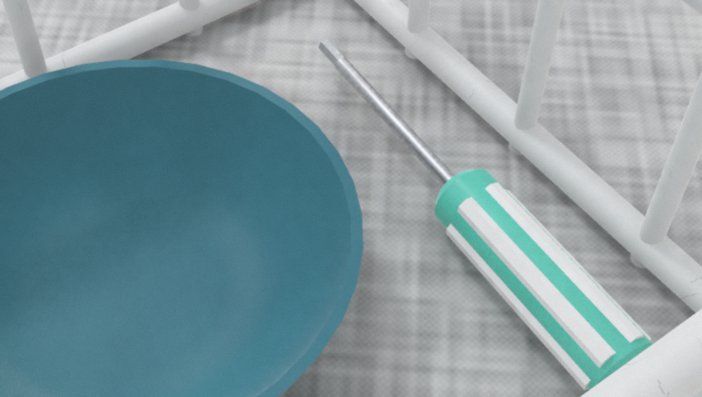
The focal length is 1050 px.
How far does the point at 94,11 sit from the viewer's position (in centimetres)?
35.2

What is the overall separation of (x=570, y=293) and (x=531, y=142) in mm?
60

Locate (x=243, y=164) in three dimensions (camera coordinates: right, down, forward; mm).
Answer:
(-30, -10, 294)

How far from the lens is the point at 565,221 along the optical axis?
30.0cm

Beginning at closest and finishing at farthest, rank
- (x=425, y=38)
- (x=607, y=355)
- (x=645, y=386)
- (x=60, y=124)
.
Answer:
(x=645, y=386) < (x=607, y=355) < (x=60, y=124) < (x=425, y=38)

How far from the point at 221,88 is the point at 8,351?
0.091 metres

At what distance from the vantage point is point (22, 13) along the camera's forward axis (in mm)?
297

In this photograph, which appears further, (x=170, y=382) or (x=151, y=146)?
(x=151, y=146)

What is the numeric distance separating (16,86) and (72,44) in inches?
2.23

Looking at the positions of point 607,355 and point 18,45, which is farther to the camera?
point 18,45

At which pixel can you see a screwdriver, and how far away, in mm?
(520, 257), 267 mm

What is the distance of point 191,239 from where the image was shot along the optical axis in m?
0.288

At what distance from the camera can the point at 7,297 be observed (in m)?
0.275

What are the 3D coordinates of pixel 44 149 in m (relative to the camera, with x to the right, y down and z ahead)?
(-0.086, -0.014, 0.293)

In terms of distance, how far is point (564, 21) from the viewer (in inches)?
13.91

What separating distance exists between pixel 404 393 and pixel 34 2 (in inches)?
7.46

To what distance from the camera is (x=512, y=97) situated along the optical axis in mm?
330

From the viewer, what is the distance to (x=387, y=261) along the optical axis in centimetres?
29.0
